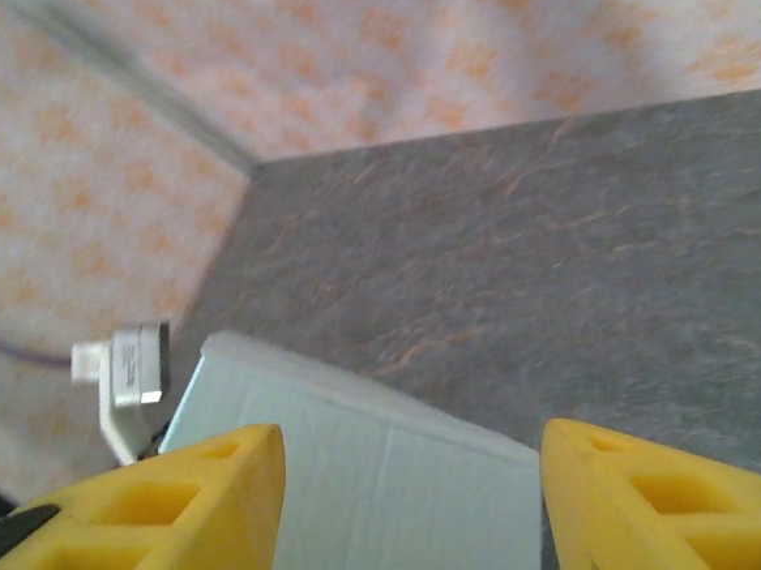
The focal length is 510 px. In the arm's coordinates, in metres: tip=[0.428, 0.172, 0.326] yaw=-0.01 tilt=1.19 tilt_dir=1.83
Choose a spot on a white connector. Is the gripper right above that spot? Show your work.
White connector: at (127, 375)
Going straight down, the gripper lands: below the picture
Offset right in the picture: about -0.203 m
Offset up in the picture: about 0.080 m
Picture right, in the arm's axes = (cos(yaw), sin(yaw)) = (cos(-0.01), sin(-0.01)) = (1.000, -0.010)
Picture up, in the arm's axes = (-sin(yaw), cos(yaw)) = (0.010, 1.000)
Move = offset right * picture right + offset up * picture up = -0.203 * (1.000, -0.010) + 0.080 * (0.010, 1.000) = (-0.202, 0.082) m
New position = tip + move = (0.428, 0.172) + (-0.202, 0.082) = (0.226, 0.254) m
Length of the move = sqrt((-0.202)^2 + 0.082^2) = 0.218 m
Lined up (within 0.02 m)? 0.218 >= 0.02, so no
